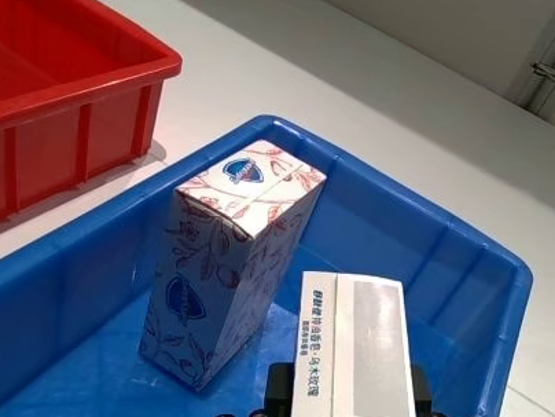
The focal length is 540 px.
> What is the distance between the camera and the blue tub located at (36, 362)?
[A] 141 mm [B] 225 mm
B
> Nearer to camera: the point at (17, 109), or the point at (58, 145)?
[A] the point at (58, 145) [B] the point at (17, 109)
B
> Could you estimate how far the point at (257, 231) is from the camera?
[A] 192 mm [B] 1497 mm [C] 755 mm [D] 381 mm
A
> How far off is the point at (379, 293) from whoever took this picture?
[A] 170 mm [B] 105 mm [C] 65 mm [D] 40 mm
A
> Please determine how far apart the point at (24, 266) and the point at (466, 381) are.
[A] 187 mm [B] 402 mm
A
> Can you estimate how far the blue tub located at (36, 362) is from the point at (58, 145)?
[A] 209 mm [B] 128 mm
B
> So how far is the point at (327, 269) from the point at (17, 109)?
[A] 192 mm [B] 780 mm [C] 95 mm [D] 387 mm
A
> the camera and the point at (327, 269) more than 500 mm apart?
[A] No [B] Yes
A
